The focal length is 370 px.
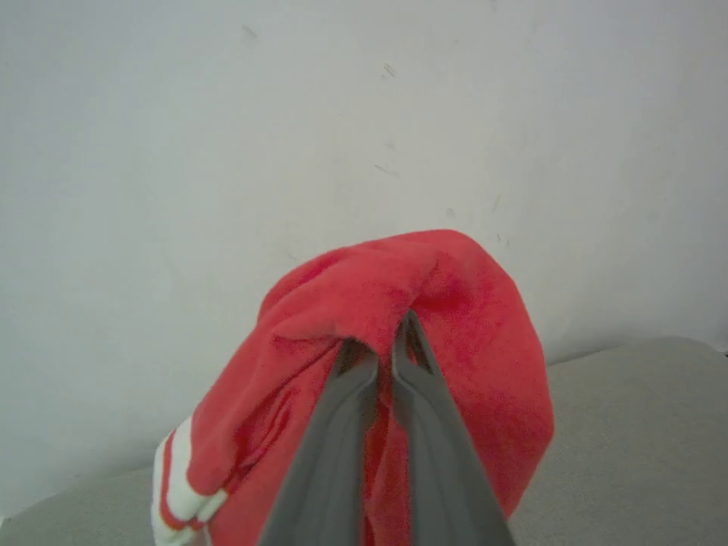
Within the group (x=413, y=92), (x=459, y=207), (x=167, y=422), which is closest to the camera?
(x=413, y=92)

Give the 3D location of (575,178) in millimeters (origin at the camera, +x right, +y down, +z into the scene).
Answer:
(278, -125, 469)

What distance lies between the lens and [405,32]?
12.95 inches

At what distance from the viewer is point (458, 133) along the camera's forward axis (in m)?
0.398

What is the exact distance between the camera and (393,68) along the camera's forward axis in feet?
1.134

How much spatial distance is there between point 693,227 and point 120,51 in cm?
81.5

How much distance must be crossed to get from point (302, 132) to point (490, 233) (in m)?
0.277

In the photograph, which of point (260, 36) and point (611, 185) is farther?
point (611, 185)

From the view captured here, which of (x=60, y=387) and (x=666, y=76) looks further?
(x=60, y=387)

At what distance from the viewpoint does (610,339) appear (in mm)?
749

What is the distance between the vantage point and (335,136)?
0.373m

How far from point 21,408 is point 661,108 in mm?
906

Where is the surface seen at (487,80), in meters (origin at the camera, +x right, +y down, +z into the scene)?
(0.127, -0.200, 0.371)

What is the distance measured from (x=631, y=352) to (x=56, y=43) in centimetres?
80.7

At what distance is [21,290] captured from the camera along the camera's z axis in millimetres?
401

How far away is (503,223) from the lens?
1.605ft

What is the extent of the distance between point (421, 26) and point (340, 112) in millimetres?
107

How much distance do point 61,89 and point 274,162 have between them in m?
0.172

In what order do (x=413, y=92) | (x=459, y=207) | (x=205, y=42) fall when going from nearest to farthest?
(x=205, y=42), (x=413, y=92), (x=459, y=207)

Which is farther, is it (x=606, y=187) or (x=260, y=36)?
(x=606, y=187)

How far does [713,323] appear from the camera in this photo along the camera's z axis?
0.837 meters

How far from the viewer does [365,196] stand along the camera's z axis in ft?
1.384

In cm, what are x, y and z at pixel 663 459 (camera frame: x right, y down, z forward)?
(37.3, 23.5, 43.2)
